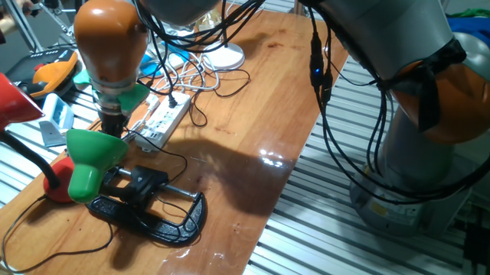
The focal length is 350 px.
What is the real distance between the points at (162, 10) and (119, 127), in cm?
47.5
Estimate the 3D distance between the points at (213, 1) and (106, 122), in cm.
43.9
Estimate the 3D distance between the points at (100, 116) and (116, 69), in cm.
21.0
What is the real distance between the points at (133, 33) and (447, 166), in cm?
62.0
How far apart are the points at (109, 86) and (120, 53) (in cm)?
11.3
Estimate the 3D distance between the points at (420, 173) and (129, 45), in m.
0.580
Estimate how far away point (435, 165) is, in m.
0.651
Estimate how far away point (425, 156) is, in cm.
65.4
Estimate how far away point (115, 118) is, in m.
0.826
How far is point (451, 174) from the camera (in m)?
0.661
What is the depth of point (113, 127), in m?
0.877
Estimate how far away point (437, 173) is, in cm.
65.2
